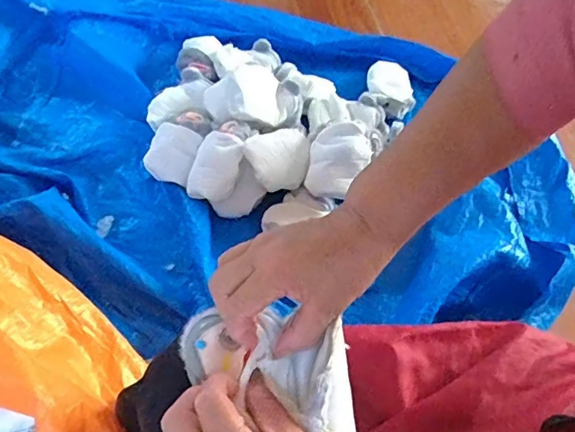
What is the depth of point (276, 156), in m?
0.95
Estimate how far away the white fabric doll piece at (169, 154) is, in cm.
103.6
